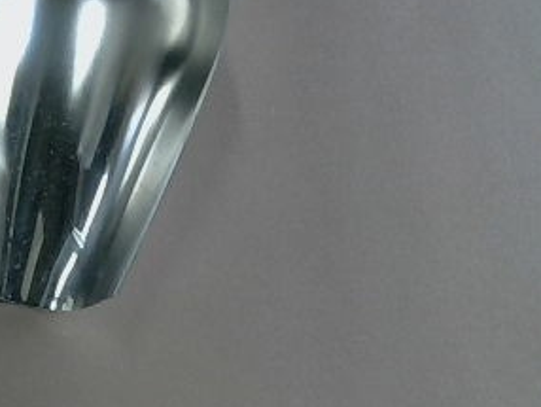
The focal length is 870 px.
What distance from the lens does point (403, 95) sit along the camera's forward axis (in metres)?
0.314

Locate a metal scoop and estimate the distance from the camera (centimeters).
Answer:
[63,82], 27.8 centimeters

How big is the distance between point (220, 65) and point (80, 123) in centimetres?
5.8

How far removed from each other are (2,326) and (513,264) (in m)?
0.176

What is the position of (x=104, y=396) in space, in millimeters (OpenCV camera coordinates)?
(-56, 66, 292)

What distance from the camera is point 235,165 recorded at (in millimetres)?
306

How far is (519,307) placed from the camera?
310mm

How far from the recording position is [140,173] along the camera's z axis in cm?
27.5

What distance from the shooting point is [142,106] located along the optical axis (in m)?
0.276

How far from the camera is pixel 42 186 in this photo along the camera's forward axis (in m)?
0.277

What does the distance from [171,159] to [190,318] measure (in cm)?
5.8

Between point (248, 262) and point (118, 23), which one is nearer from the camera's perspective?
point (118, 23)

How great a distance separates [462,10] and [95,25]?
0.423 feet

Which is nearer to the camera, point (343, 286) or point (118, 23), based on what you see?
point (118, 23)

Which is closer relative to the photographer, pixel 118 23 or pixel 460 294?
pixel 118 23

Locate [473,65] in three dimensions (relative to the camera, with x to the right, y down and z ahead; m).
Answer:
(0.069, -0.048, 0.318)

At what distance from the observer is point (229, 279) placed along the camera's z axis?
0.988 ft

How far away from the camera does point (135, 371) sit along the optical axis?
29.4cm
